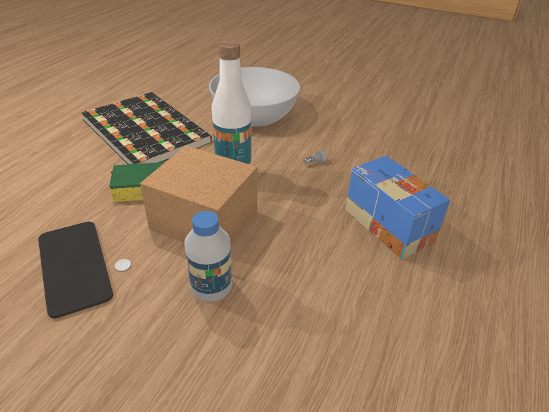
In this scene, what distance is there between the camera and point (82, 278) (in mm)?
572

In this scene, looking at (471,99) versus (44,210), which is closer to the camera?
(44,210)

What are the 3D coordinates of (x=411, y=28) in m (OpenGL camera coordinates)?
(0.434, 0.563, -1.406)

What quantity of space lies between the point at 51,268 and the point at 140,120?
38.4cm

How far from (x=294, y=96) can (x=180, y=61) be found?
1.449ft

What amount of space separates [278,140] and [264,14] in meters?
0.801

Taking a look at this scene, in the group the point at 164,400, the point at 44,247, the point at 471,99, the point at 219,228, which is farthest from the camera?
the point at 471,99

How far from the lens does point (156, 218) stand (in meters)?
0.634

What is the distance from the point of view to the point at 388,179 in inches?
24.91

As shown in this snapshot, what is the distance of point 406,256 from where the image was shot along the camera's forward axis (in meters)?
0.627

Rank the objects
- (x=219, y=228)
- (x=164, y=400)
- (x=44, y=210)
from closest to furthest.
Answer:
(x=164, y=400) < (x=219, y=228) < (x=44, y=210)

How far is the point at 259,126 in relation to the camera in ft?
2.893

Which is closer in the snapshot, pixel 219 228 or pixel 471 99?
pixel 219 228

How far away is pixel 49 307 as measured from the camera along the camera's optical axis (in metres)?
0.536

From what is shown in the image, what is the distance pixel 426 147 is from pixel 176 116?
0.498 m

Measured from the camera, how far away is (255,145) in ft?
2.780

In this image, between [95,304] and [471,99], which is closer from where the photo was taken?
[95,304]

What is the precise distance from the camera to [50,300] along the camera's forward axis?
54.4 centimetres

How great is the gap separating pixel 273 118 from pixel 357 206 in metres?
0.281

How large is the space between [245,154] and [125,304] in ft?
0.954

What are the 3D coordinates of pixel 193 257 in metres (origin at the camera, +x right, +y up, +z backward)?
(-0.094, -0.060, -0.515)

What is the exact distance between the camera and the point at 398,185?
62.2 cm

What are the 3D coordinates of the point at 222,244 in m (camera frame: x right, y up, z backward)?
(-0.061, -0.045, -0.516)
